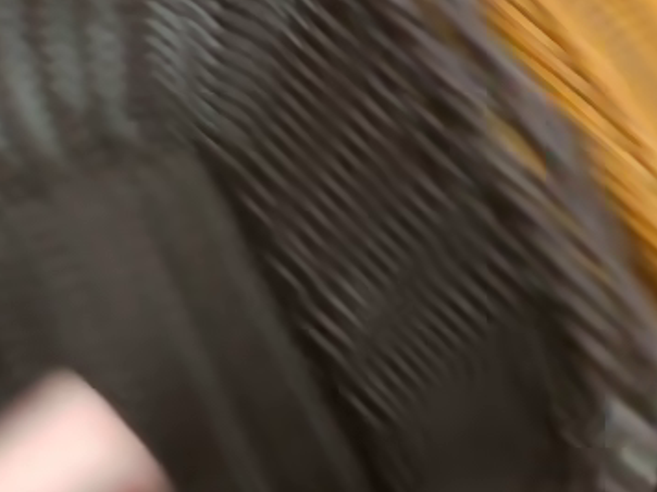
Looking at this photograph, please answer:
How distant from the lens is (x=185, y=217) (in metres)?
0.377

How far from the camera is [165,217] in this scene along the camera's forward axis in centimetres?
37.6

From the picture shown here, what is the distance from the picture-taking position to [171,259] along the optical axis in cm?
37.1

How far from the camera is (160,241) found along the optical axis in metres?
0.373
